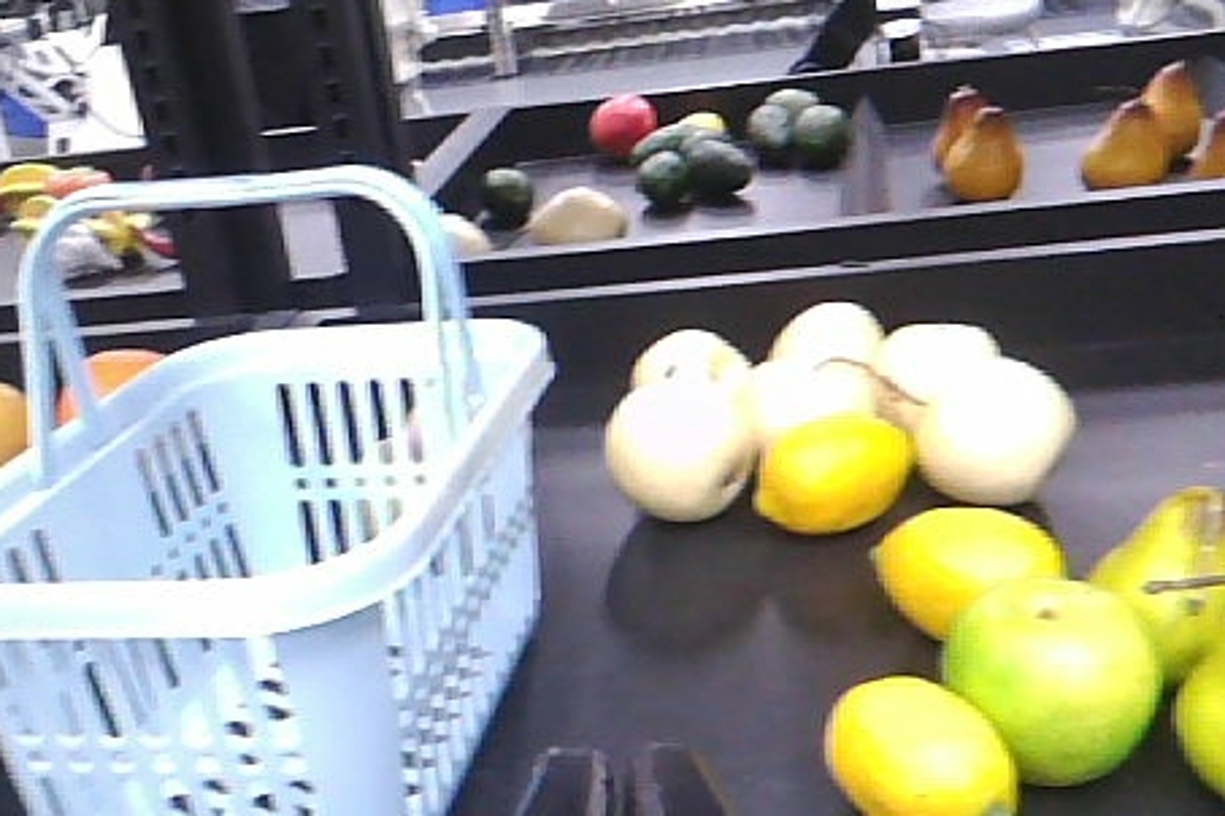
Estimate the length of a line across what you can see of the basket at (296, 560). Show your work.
Real size: about 22.9 cm
Edge pixels: (32, 438), (516, 662)
Apparent size = sqrt((516 - 32)^2 + (662 - 438)^2) = 533 px
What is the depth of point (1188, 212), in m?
1.006
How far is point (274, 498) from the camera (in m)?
0.706
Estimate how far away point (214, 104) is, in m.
1.007
